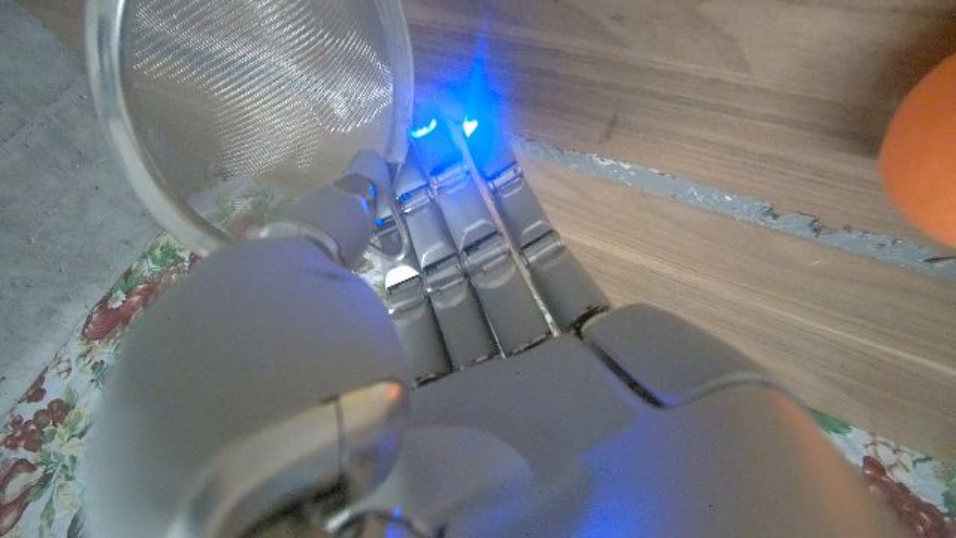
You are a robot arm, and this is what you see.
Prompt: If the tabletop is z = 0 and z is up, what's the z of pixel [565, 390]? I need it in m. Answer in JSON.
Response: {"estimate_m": 0.169}

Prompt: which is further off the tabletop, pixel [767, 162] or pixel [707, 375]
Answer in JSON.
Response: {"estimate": "pixel [707, 375]"}

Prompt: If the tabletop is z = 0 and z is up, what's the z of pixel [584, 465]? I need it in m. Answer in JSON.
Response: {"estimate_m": 0.180}

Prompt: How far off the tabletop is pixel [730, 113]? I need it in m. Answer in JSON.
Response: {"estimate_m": 0.000}

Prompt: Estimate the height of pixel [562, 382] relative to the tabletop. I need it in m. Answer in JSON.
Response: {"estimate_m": 0.168}

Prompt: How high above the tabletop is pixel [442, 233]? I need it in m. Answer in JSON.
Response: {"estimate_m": 0.134}

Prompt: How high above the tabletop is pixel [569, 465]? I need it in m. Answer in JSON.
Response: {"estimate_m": 0.181}

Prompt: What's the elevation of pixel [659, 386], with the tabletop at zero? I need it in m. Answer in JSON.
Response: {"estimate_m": 0.162}

